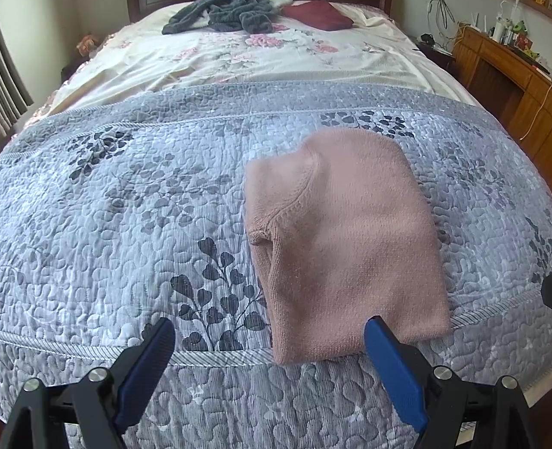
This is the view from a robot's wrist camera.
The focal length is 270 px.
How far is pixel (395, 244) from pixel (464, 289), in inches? Roughly 5.9 in in a straight line.
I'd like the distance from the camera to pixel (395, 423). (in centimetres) 21.4 cm.
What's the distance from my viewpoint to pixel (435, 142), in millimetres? Depth: 479 mm.
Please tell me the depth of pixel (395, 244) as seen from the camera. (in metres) Roughly 0.261 m.
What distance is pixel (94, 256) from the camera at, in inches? Roughly 12.1 in from the viewpoint.
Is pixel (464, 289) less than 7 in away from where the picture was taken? No
